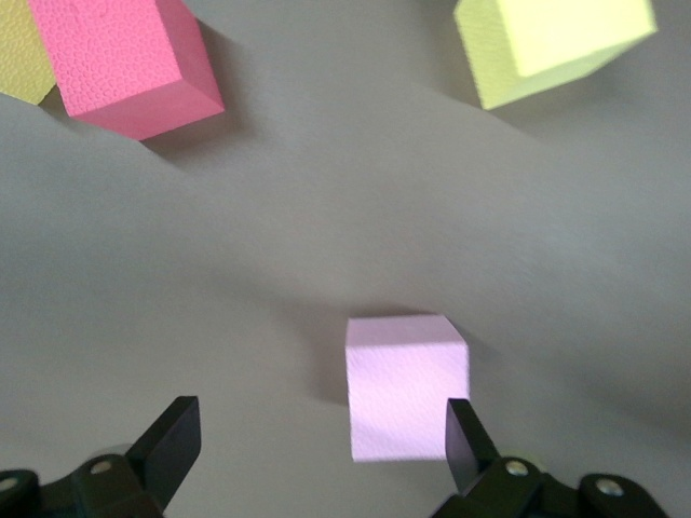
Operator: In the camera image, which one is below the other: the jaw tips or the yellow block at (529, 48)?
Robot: the jaw tips
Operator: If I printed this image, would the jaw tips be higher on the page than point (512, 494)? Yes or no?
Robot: yes
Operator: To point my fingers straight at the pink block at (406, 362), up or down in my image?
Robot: up
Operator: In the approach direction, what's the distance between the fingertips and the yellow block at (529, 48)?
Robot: approx. 4.2 centimetres
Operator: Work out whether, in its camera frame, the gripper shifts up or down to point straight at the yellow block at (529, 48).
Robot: up
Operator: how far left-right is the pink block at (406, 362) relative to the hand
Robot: 3.8 centimetres right
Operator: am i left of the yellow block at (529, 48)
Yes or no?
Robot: yes
